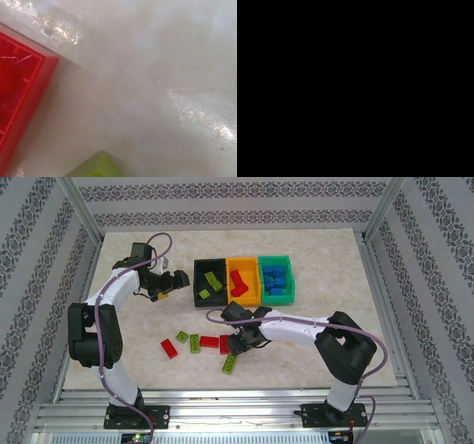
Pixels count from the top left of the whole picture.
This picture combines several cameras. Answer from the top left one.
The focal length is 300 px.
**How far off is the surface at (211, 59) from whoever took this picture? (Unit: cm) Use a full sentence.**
The distance from the camera to the surface at (211, 59) is 10.0 cm.

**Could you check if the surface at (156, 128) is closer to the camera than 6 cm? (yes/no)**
no

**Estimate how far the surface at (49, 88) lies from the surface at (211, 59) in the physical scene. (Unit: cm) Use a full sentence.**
The vector from the surface at (211, 59) to the surface at (49, 88) has a length of 5.4 cm.

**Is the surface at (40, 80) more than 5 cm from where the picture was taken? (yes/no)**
yes

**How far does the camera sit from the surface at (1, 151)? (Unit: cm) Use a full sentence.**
The picture puts the surface at (1, 151) at a depth of 8.5 cm.

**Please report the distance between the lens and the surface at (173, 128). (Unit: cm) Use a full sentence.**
The z-distance from the camera to the surface at (173, 128) is 10.2 cm.

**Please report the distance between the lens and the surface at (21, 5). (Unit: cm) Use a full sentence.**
Along the camera's viewing axis, the surface at (21, 5) is 9.9 cm out.

